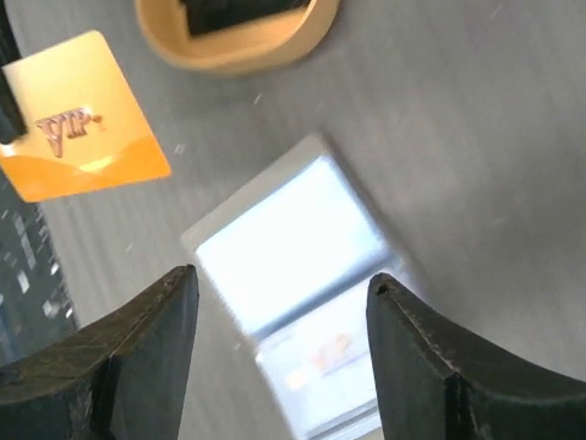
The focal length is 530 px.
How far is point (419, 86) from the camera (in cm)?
27.2
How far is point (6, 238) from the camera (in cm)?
36.8
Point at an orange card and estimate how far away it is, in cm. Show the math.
Location: (86, 151)
Endpoints: (28, 58), (94, 189)
Apparent span = sqrt((94 - 28)**2 + (189 - 58)**2) = 147 px
Real span ~ 5.2 cm
Distance from the camera = focal length * real span / apparent span = 530 * 5.2 / 147 = 18.7 cm
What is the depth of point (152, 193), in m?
0.329
